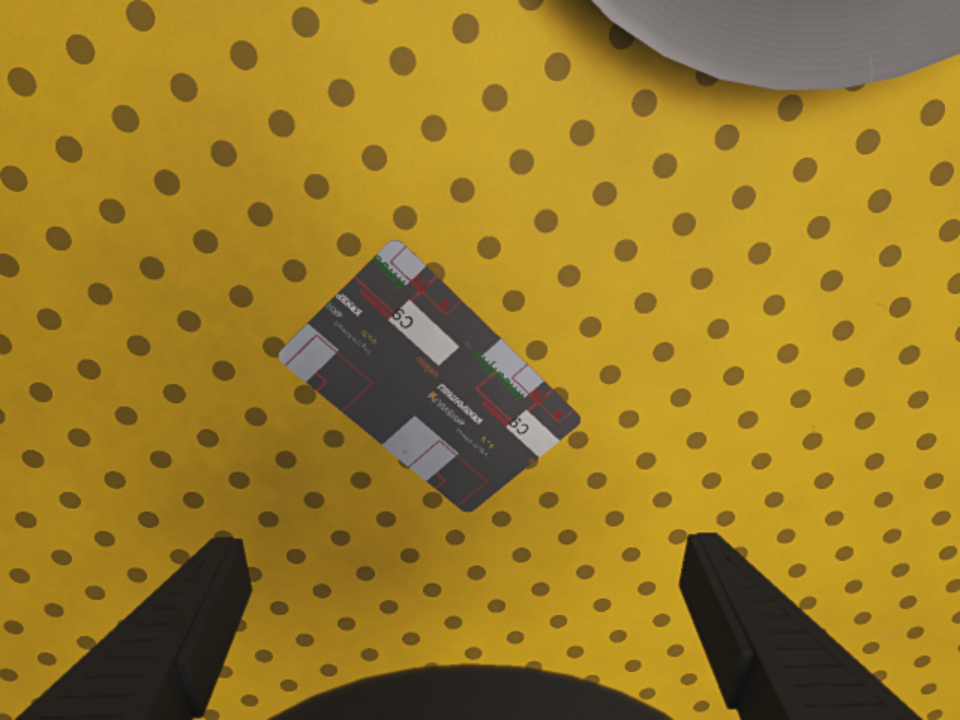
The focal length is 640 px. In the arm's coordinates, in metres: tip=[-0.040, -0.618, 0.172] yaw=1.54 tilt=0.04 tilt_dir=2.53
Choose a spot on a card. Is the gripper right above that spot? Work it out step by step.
Card: pixel (429, 378)
Going straight down, the gripper lands at: (460, 386)
Gap right in the image ≈ -0.009 m
Gap up in the image ≈ 0.003 m
Image right, in the arm's axes = (cos(yaw), sin(yaw)) = (cos(1.54), sin(1.54)) = (0.031, 1.000)
Image up, in the arm's axes = (-sin(yaw), cos(yaw)) = (-1.000, 0.031)
Move = gap right × image right + gap up × image up = -0.009 × (0.031, 1.000) + 0.003 × (-1.000, 0.031) = (-0.003, -0.009) m
Goal = tip + move = (-0.040, -0.618) + (-0.003, -0.009) = (-0.043, -0.627) m
Length of the move = √((-0.003)² + (-0.009)²) = 0.009 m
Lined up (within 0.02 m)? 0.009 < 0.02, so yes
